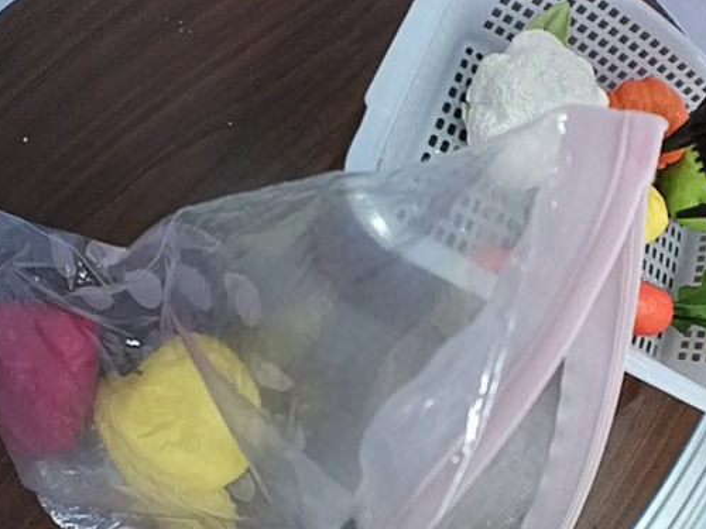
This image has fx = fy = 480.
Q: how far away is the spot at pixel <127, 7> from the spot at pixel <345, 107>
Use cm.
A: 20 centimetres.
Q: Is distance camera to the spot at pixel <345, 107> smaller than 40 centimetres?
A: Yes.
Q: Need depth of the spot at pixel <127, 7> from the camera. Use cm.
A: 31 centimetres.
